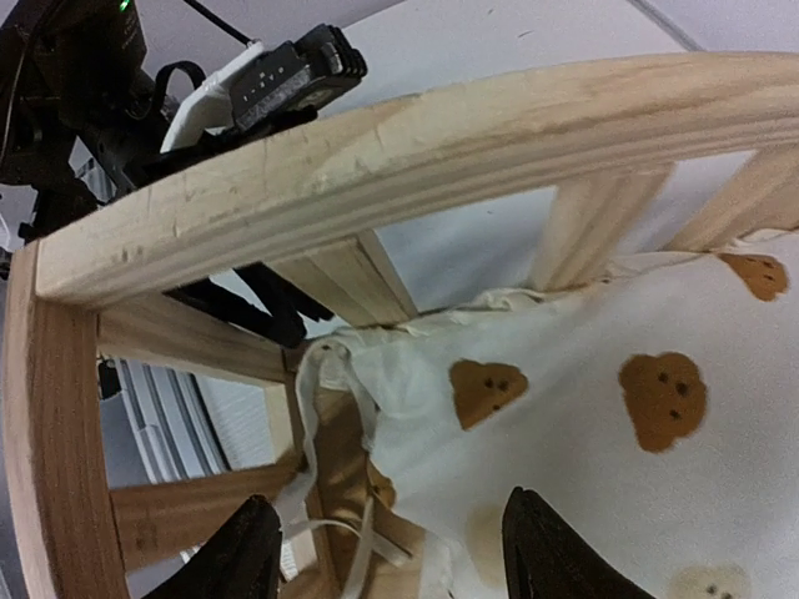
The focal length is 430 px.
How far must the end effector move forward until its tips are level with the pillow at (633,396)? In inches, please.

1.9

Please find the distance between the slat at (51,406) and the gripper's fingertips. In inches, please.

3.5

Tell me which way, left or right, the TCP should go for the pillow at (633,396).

right

